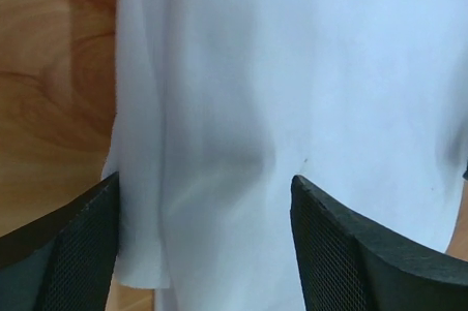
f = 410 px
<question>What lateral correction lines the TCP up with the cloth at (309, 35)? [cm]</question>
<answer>Roughly 4 cm right for the cloth at (309, 35).</answer>
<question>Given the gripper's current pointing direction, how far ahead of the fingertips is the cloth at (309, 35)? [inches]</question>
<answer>2 in or so.</answer>
